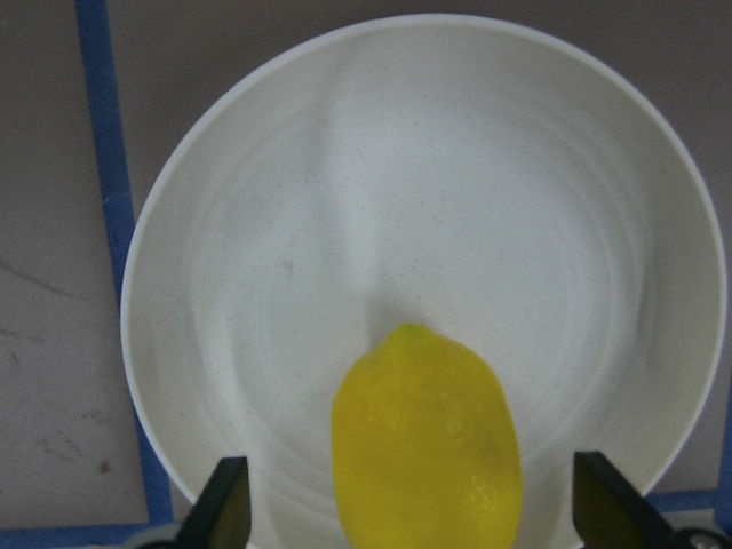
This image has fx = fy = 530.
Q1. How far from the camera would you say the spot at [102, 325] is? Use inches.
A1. The camera is 8in from the spot at [102, 325].

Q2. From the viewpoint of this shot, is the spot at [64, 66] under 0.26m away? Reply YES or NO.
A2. YES

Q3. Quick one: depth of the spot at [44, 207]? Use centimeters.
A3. The camera is 18cm from the spot at [44, 207].

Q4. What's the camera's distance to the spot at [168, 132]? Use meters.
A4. Its depth is about 0.18m.

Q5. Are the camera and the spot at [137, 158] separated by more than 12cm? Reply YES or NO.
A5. YES

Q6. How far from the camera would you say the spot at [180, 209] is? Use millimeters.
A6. Roughly 168mm from the viewpoint.

